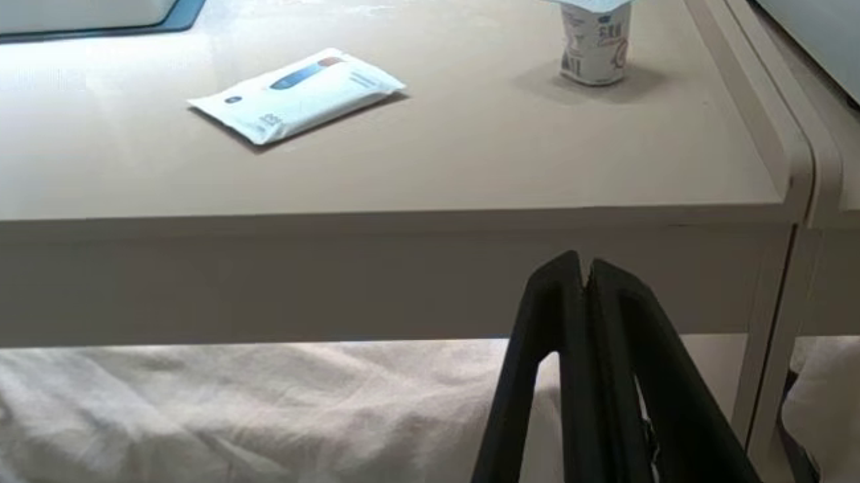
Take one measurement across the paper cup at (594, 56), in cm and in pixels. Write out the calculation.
Physical size ≈ 4.9 cm
Edge pixels: (594, 85), (596, 14)
Size in the image = sqrt((596 - 594)^2 + (85 - 14)^2) = 71 px
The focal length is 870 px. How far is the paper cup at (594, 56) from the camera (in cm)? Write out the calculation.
Distance = focal length * physical size / size in the image = 870 * 4.9 / 71 = 60.0 cm
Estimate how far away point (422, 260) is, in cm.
51.2
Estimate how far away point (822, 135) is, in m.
0.499
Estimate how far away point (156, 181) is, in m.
0.522
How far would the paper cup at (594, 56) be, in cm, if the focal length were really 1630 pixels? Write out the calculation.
Distance = focal length * physical size / size in the image = 1630 * 4.9 / 71 = 112.5 cm
